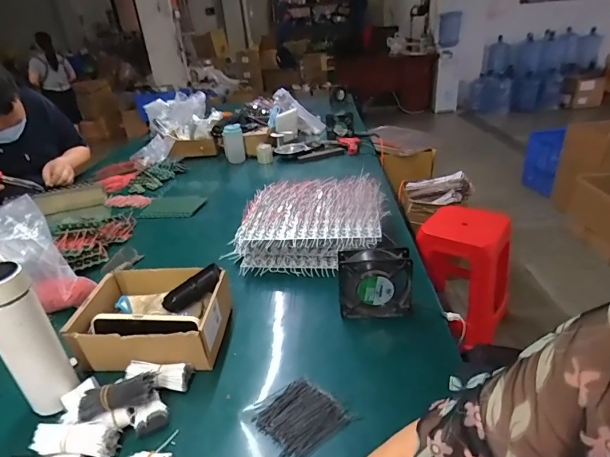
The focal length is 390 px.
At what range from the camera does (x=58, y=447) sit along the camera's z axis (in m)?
0.479

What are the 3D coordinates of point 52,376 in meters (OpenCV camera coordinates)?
(-0.349, 0.205, 0.538)

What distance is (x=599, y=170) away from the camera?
6.435 feet

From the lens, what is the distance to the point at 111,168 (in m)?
1.586

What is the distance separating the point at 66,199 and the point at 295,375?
1.029 meters

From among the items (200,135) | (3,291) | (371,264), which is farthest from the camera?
(200,135)

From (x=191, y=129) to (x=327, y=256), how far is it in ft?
3.625

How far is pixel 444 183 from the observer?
1.766 metres

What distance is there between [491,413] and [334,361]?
0.338 m

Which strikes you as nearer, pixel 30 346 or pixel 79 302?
pixel 30 346

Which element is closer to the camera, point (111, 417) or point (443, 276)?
point (111, 417)

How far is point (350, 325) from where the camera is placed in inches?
26.38

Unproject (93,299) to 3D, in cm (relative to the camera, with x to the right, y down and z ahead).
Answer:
(-35.3, 11.8, 65.0)

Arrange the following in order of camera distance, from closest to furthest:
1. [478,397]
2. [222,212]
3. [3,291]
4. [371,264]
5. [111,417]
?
1. [478,397]
2. [3,291]
3. [111,417]
4. [371,264]
5. [222,212]

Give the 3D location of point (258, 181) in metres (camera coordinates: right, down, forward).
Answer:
(-0.190, -0.189, 1.580)

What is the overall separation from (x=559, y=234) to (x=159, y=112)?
219.7 cm

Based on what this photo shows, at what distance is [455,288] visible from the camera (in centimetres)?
190.7

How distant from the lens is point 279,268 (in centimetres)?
83.6

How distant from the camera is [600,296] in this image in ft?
6.438

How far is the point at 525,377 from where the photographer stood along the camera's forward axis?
26.8cm

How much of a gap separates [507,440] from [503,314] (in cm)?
141.0

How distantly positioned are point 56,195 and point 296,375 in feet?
3.441

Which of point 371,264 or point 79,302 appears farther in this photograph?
point 79,302
